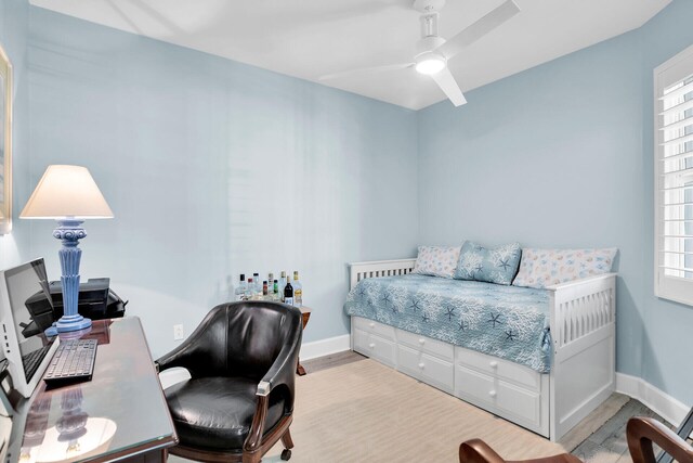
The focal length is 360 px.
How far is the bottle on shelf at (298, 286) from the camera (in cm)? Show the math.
Endpoints: (296, 270), (299, 307)
Real size ≈ 33.1 cm
Apparent size = √((299 − 296)² + (307 − 270)²) = 37 px
Depth = focal length × real size / apparent size = 360 × 33.1 / 37 = 322.1 cm
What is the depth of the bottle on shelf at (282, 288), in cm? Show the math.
Endpoints: (283, 270), (281, 301)
Real size ≈ 27.3 cm
Apparent size = √((283 − 281)² + (301 − 270)²) = 31 px
Depth = focal length × real size / apparent size = 360 × 27.3 / 31 = 317.0 cm
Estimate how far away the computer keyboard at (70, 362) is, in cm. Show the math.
Endpoints: (44, 372), (93, 372)
Real size ≈ 16.6 cm
Apparent size = 93 − 44 = 49 px
Depth = focal length × real size / apparent size = 360 × 16.6 / 49 = 122.0 cm
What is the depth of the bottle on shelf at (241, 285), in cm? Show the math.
Endpoints: (240, 273), (242, 300)
Real size ≈ 22.3 cm
Apparent size = √((242 − 240)² + (300 − 273)²) = 27 px
Depth = focal length × real size / apparent size = 360 × 22.3 / 27 = 297.3 cm
